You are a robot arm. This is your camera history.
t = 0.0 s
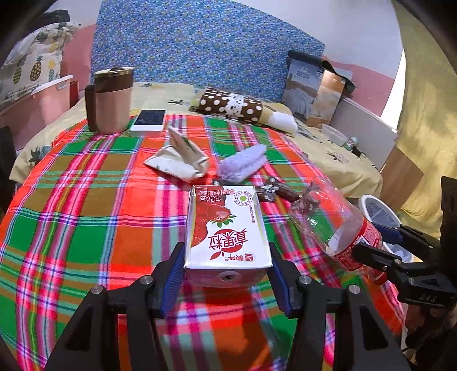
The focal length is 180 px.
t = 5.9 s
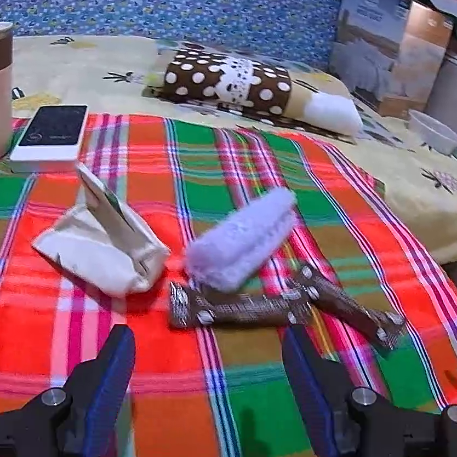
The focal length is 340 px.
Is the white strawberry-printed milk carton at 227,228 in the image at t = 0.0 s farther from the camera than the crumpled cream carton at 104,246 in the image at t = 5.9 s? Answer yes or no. no
